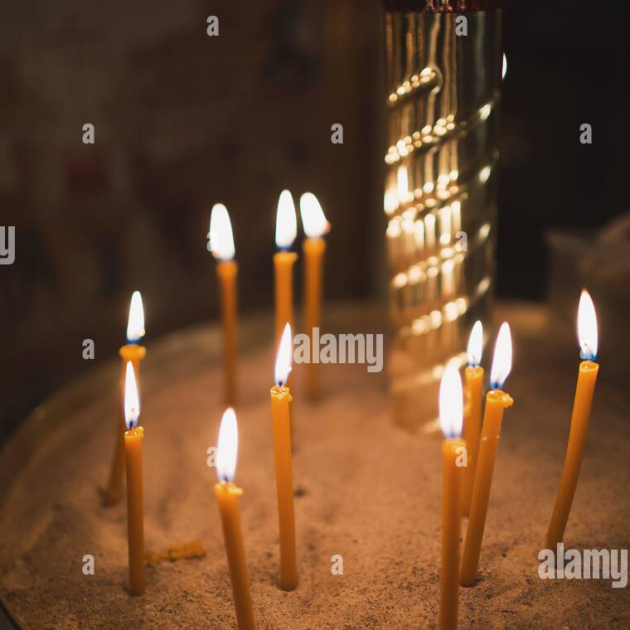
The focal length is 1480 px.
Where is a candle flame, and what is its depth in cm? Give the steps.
Location: (451, 400)
Edges: (449, 438), (453, 358)
Span in pixels = sqrt((453 - 449)^2 + (438 - 358)^2) = 80 px
Physical span ≈ 3.0 cm
Distance from the camera = focal length * physical span / span in pixels = 1480 * 3.0 / 80 = 55.5 cm
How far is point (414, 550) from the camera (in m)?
0.662
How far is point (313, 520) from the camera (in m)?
0.693
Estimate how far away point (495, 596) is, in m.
0.624
